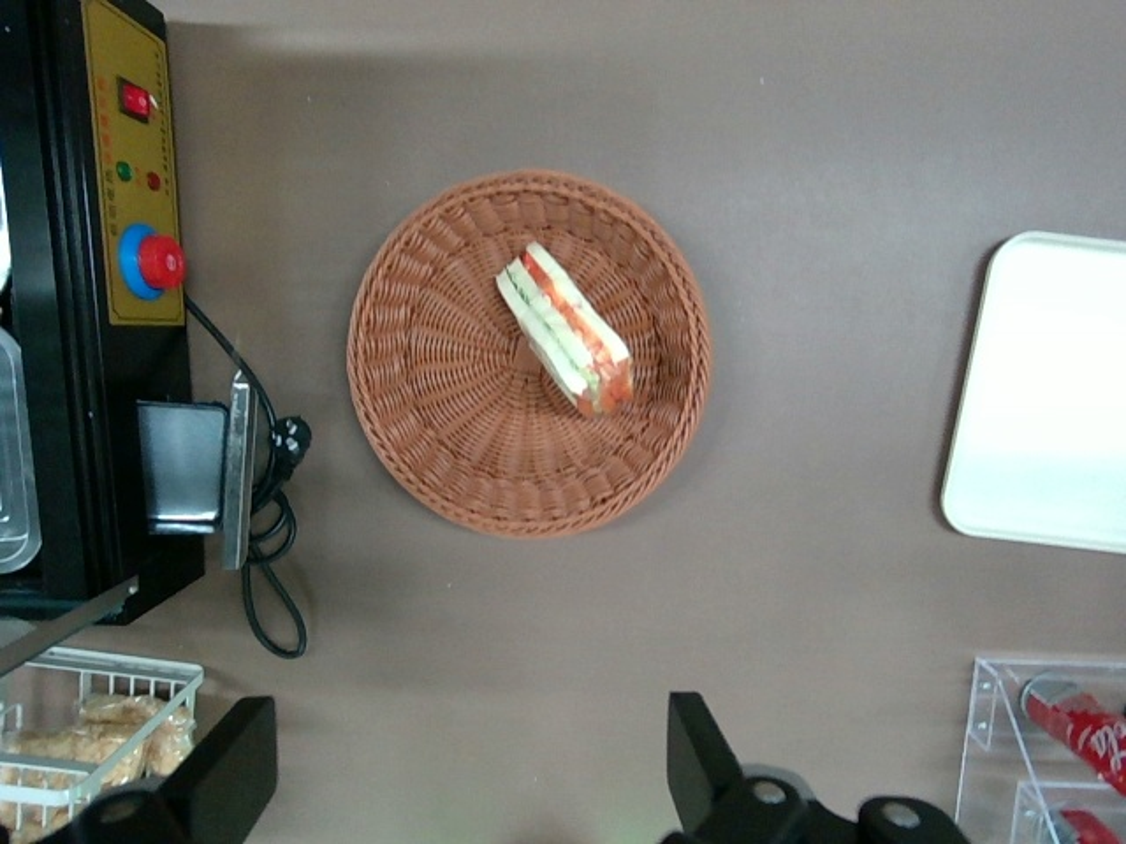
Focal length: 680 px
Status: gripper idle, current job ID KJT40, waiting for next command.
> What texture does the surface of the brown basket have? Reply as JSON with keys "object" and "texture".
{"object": "brown basket", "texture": "woven wicker"}
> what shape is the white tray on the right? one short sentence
It's a rectangle with rounded corners.
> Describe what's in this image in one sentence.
A sandwich sits in a brown basket on a grey surface, with a black appliance on the left, a white tray on the right, and red cans and a white basket of wrapped items near the bottom corners.
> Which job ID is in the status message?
Job ID KJT40
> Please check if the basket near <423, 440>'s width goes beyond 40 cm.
no
